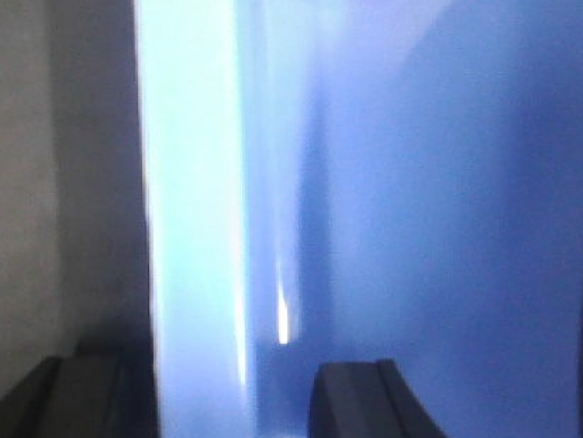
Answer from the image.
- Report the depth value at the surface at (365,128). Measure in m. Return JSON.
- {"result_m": 0.130}
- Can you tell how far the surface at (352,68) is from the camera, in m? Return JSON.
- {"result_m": 0.129}
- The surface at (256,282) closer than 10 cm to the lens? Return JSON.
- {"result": false}
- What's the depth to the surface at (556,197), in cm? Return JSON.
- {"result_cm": 13.2}
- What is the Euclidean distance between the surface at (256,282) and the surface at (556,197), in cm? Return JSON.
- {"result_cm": 5.7}
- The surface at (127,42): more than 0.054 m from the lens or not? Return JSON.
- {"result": true}
